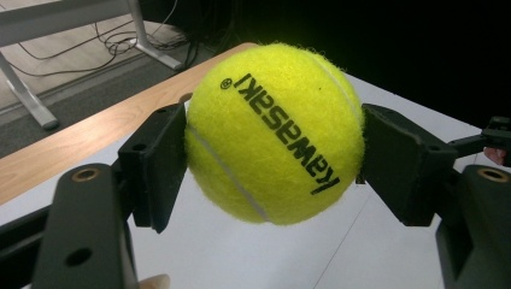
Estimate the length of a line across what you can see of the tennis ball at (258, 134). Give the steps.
Real size ≈ 6.8 cm
Edge pixels: (184, 134), (362, 134)
Size in the image = 362 - 184 = 178 px
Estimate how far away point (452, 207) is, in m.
0.073
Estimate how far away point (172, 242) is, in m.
0.260
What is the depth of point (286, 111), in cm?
8.7
